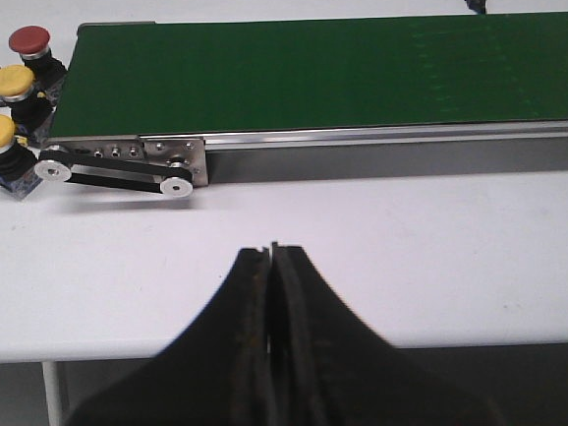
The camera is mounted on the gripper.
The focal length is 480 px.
the red button at (29, 39) grasp width	3.7 cm
depth reading for the green conveyor belt	44.1 cm
the red button at (29, 39)–the green conveyor belt at (142, 79) distance	12.4 cm
